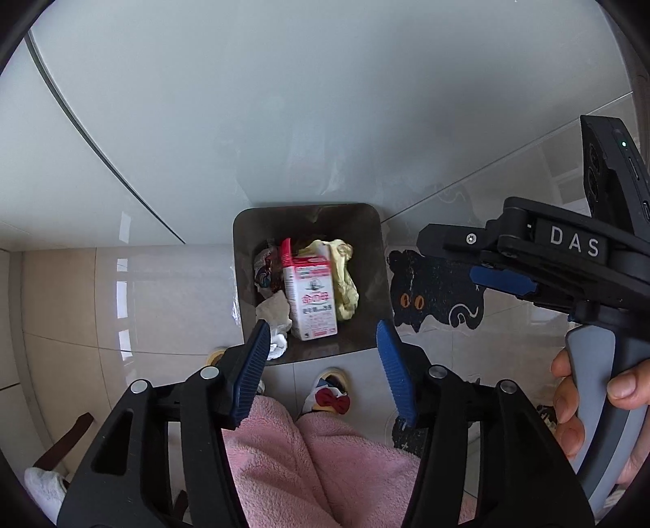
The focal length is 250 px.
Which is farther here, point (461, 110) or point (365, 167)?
point (365, 167)

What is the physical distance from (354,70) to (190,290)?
1.985ft

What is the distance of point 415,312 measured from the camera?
766 mm

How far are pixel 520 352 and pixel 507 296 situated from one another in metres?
0.357

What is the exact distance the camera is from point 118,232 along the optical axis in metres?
0.363

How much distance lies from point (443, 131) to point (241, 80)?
0.511 ft

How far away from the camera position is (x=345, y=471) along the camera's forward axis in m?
0.375

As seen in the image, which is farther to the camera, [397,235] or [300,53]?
[397,235]

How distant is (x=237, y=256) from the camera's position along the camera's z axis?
0.296m

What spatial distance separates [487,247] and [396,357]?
0.061 meters

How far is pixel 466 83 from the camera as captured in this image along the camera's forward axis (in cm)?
10.9

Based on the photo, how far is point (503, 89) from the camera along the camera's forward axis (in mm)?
104

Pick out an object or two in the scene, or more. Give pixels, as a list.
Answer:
- milk carton (311,299)

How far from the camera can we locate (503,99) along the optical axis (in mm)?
114

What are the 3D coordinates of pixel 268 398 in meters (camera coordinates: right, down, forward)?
(-0.127, 0.309, 0.494)

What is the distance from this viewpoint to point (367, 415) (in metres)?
0.668

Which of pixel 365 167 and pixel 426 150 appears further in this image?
pixel 365 167

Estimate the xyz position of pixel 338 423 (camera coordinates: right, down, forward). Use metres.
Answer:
(0.031, 0.381, 0.499)
